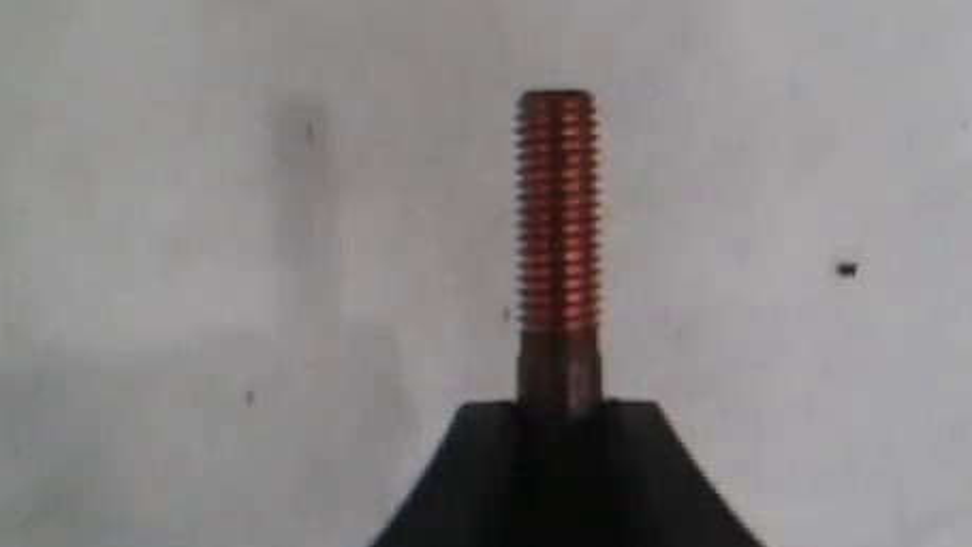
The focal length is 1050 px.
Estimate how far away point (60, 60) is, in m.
0.17
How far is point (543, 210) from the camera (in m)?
0.11
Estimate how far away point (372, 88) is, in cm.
17.9
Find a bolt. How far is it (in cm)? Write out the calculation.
Location: (560, 204)
Edge pixels: (559, 92), (559, 413)
Span in the image = 413 - 92 = 321 px
Actual span: about 3.4 cm
Depth = focal length * actual span / span in the image = 1050 * 3.4 / 321 = 11.1 cm
